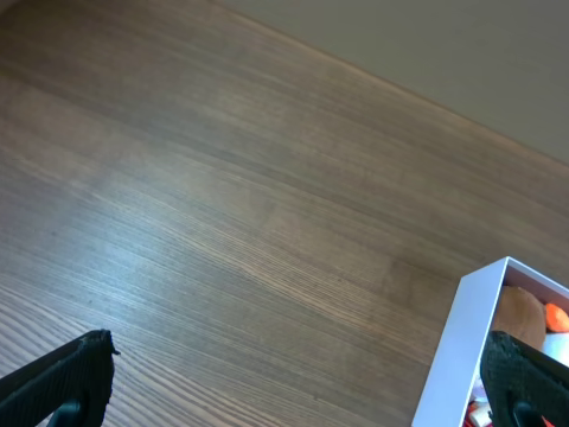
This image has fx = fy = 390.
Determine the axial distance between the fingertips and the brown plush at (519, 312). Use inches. 9.4 inches
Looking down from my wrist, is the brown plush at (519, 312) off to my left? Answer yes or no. no
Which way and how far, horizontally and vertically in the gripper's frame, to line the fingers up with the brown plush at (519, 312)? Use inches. 8.9 inches to the right and 7.5 inches down
